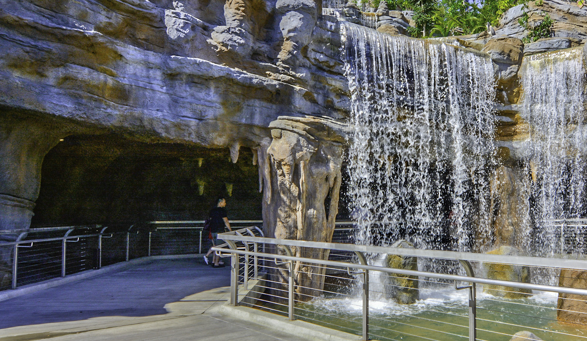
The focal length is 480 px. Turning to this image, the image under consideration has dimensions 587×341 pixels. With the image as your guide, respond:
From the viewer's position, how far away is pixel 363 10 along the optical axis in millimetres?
23424

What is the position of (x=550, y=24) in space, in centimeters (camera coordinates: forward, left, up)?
(1626, -918, 520)

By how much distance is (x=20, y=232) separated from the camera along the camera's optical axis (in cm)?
919

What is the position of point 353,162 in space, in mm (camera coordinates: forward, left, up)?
(12541, -1582, 202)

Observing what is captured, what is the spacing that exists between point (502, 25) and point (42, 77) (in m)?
16.4

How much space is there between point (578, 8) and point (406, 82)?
915cm

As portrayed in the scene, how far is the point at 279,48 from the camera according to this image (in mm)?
11525

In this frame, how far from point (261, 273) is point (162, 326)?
4996mm

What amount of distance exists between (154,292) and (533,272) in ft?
31.5

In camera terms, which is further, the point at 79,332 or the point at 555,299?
the point at 555,299

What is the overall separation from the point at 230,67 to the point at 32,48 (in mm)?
3661

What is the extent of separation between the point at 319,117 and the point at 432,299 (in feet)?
15.9

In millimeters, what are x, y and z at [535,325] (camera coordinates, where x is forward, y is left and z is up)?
(8092, -4157, -2659)

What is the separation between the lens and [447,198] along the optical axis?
55.1ft

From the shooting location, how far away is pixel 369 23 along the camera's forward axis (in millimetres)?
21012

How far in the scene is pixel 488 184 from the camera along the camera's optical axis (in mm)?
14298

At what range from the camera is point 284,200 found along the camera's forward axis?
10846 millimetres

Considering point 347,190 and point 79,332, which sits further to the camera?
point 347,190

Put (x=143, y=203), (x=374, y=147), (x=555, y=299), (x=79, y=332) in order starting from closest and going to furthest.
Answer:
(x=79, y=332) → (x=555, y=299) → (x=374, y=147) → (x=143, y=203)

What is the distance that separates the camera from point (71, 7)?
31.2ft

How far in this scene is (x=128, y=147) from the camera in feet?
43.9

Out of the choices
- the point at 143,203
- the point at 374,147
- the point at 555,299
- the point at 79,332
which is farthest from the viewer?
the point at 143,203

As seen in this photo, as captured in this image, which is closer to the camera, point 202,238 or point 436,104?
point 436,104
